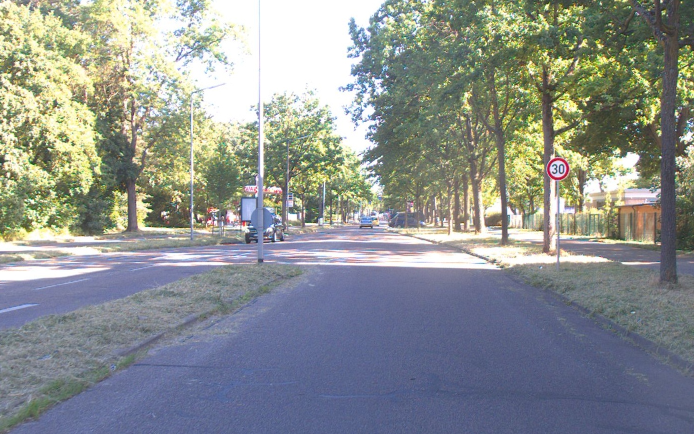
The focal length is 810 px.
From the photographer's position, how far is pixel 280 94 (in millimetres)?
77445

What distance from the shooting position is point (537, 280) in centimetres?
1889

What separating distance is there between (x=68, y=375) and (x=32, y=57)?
38.2 metres

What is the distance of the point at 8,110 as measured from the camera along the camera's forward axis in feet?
132

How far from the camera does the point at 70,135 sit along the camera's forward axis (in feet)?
153

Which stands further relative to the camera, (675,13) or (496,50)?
(496,50)

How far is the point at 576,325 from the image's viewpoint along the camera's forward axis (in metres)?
11.7

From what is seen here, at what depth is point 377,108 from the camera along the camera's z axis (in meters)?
53.0

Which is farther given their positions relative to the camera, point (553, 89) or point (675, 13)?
point (553, 89)

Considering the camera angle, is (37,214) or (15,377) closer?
(15,377)

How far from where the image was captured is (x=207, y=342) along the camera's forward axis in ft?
31.5

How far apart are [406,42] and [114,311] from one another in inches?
1212

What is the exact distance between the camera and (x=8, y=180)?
42.9 meters

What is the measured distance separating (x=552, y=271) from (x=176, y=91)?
3892 cm

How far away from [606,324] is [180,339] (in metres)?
6.26

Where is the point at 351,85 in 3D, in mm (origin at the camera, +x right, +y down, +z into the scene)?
(274, -8123, 52216)

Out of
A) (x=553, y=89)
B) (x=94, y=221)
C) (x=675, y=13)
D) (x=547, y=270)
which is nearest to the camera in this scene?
(x=675, y=13)

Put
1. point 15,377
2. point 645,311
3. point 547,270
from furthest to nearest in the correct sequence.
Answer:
1. point 547,270
2. point 645,311
3. point 15,377

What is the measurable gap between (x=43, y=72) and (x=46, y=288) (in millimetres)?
29723

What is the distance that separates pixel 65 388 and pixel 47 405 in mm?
507

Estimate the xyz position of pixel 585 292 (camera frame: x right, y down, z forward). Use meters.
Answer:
(4.37, 1.31, 14.88)

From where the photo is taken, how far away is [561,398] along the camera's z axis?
7.07 meters

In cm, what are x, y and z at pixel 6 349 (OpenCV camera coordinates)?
(-352, 130, 828)
